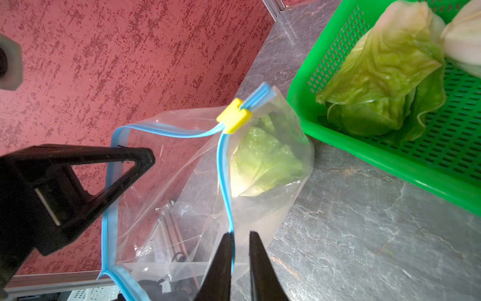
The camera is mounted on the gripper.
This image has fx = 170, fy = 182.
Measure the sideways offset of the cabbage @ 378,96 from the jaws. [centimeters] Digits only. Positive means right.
14
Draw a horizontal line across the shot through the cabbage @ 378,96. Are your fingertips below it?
yes
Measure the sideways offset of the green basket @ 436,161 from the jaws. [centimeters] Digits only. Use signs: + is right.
23
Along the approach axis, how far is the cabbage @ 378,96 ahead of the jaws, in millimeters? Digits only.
109
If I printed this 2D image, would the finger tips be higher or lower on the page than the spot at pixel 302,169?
lower
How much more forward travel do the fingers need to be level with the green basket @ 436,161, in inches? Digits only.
4
